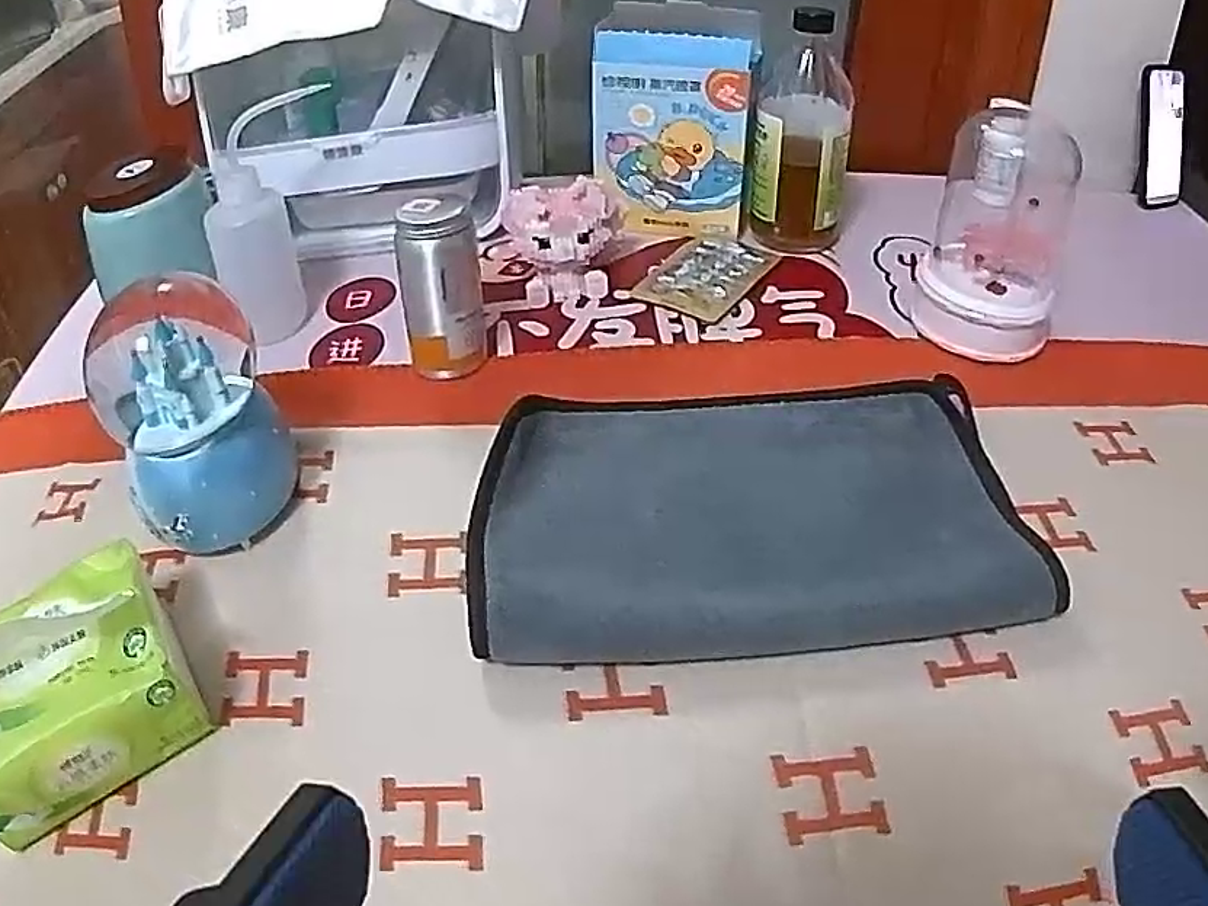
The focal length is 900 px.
**Question:** If objects are stored in an array ordered by image column, with index 0 at the left, which gets the last index: the green tissue pack or the bottle located at column 804, row 140?
**Answer:** The bottle

**Question:** If this image were projected onto a thin screen and watched from behind the screen, would the bottle located at column 804, row 140 appear to the right or left of the blue snow globe?
**Answer:** Left

**Question:** Using a camera frame where z increases straight out from the lens, is the z value of the blue snow globe smaller than that of the bottle located at column 804, row 140?
**Answer:** Yes

